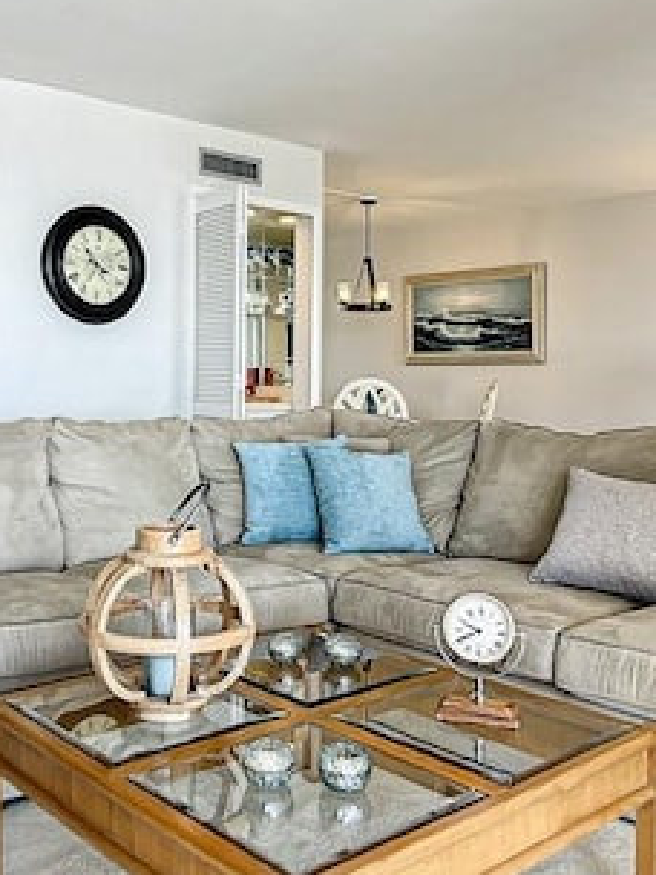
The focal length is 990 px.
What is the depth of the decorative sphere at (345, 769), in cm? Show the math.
Opposite edges: (317, 766), (372, 766)
Physical size ≈ 9.3 cm
Size in the image = 372 - 317 = 55 px
Distance from the camera = focal length · physical size / size in the image = 990 · 9.3 / 55 = 167.4 cm
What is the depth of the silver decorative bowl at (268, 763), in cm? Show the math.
Opposite edges: (235, 761), (297, 761)
Physical size ≈ 10.6 cm
Size in the image = 297 - 235 = 62 px
Distance from the camera = focal length · physical size / size in the image = 990 · 10.6 / 62 = 169.3 cm
